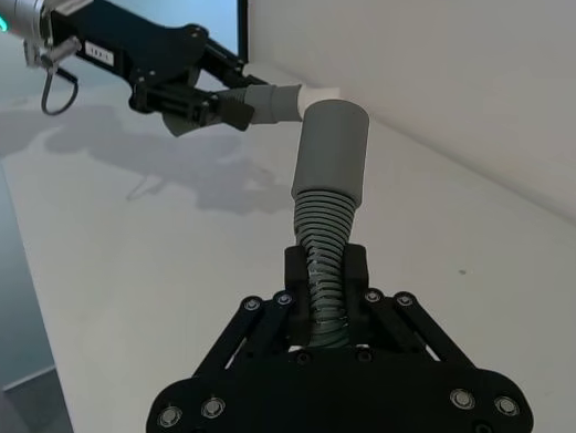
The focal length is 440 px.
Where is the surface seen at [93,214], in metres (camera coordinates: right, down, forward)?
(-0.216, -0.003, 0.490)

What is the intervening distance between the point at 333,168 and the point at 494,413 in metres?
0.095

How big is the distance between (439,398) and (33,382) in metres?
1.279

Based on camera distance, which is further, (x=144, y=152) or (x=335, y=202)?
(x=144, y=152)

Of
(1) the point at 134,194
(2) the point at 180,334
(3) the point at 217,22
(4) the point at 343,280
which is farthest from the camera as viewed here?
(3) the point at 217,22

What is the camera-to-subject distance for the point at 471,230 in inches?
16.59

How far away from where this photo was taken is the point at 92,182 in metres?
0.536

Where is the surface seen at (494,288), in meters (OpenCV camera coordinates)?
(0.176, 0.061, 0.366)

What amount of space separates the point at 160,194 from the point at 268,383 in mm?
426

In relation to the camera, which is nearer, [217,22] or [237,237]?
[237,237]

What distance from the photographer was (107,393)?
32.1 cm

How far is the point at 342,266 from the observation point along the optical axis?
6.30 inches

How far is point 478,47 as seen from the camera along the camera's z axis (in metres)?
0.467

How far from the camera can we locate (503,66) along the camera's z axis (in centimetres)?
45.3

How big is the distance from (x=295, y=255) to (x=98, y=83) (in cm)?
74.7

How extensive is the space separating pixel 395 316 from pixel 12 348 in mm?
1141

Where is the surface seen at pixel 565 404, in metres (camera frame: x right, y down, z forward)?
(0.187, 0.127, 0.288)

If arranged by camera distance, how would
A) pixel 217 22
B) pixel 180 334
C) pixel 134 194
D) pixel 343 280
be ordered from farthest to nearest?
pixel 217 22 → pixel 134 194 → pixel 180 334 → pixel 343 280

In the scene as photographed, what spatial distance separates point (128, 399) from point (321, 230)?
23.5 cm

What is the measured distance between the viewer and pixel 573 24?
14.90 inches

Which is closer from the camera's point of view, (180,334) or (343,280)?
(343,280)

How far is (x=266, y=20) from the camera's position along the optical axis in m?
0.801

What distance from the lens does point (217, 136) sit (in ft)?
1.937
